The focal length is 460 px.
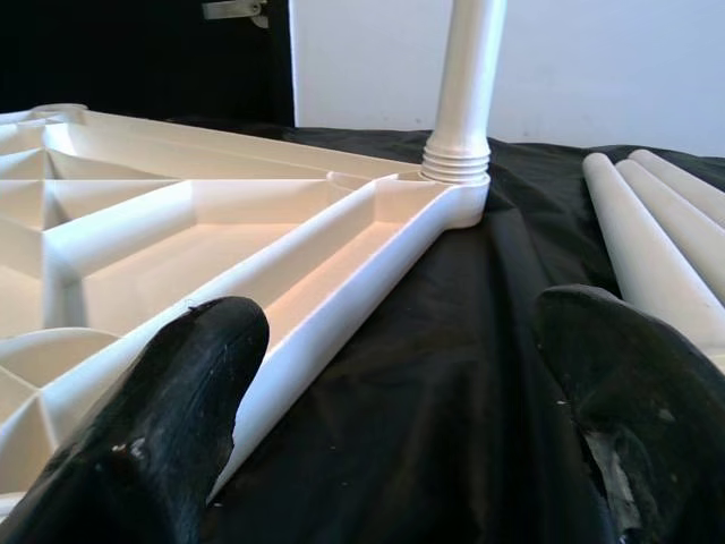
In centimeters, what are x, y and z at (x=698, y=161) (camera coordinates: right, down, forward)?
(37.9, -11.5, 51.0)

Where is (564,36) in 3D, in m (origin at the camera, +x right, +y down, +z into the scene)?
(0.274, -0.304, 0.610)

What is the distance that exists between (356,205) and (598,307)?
0.23m

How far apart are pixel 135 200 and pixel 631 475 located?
27.0 cm

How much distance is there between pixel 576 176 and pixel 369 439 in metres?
0.42

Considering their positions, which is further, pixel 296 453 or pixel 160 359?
pixel 296 453

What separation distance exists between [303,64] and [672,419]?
75.8cm

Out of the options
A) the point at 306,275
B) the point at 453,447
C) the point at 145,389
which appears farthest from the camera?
the point at 306,275

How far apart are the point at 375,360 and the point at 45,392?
0.12 metres

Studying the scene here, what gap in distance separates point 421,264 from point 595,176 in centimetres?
22.6

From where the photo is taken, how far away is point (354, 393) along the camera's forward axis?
187 millimetres

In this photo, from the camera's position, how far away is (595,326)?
0.08 m

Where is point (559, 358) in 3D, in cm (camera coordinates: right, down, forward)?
(4.0, 1.9, 9.2)

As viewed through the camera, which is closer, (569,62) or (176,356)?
(176,356)

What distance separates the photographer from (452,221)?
33.6 centimetres

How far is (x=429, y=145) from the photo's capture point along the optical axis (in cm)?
33.5

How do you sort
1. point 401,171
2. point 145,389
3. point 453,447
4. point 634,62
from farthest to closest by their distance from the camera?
point 634,62, point 401,171, point 453,447, point 145,389

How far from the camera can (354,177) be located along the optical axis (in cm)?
32.5

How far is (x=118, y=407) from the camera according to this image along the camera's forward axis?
0.06m

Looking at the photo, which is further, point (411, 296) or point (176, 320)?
point (411, 296)

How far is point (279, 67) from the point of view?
73.7 cm

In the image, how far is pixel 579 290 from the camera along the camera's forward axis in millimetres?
88

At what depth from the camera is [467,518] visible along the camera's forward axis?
0.442 ft
